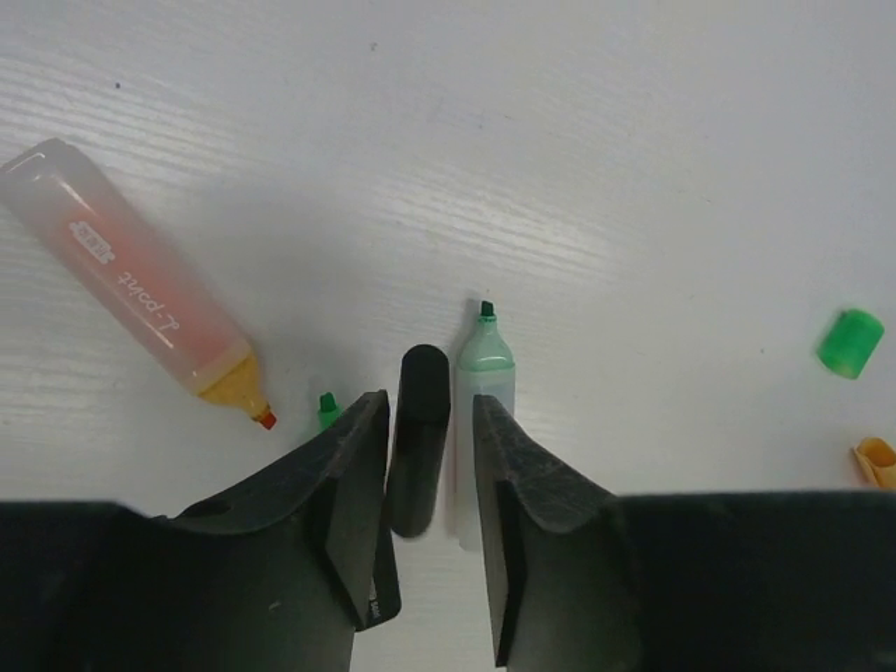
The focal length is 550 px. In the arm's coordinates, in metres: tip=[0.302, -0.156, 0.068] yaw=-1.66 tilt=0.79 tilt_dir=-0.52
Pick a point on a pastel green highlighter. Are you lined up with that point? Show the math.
Pastel green highlighter: pixel (486, 370)
Spot straight below the gripper: (377, 361)
Offset right in the picture ≈ 0.039 m
Offset up in the picture ≈ -0.005 m
Picture right, in the arm's axes = (cos(yaw), sin(yaw)) = (cos(-1.66), sin(-1.66)) = (-0.089, -0.996)
Picture up, in the arm's axes = (-sin(yaw), cos(yaw)) = (0.996, -0.089)
Move = offset right × picture right + offset up × picture up = 0.039 × (-0.089, -0.996) + (-0.005) × (0.996, -0.089) = (-0.008, -0.038) m
New position = tip + move = (0.302, -0.156) + (-0.008, -0.038) = (0.294, -0.194) m
Distance to move = √((-0.008)² + (-0.038)²) = 0.039 m
Lined up (within 0.02 m)? 0.039 ≥ 0.02, so no
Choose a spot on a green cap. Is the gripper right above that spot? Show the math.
Green cap: pixel (854, 336)
Spot straight below the gripper: (377, 361)
Offset right in the picture ≈ 0.256 m
Offset up in the picture ≈ -0.008 m (measured parallel to the ground, though from here the point appears above the landing spot)
Picture right, in the arm's axes = (cos(yaw), sin(yaw)) = (cos(-1.66), sin(-1.66)) = (-0.089, -0.996)
Picture up, in the arm's axes = (-sin(yaw), cos(yaw)) = (0.996, -0.089)
Move = offset right × picture right + offset up × picture up = 0.256 × (-0.089, -0.996) + (-0.008) × (0.996, -0.089) = (-0.031, -0.254) m
New position = tip + move = (0.302, -0.156) + (-0.031, -0.254) = (0.271, -0.410) m
Distance to move = √((-0.031)² + (-0.254)²) = 0.256 m
Lined up (within 0.02 m)? 0.256 ≥ 0.02, so no
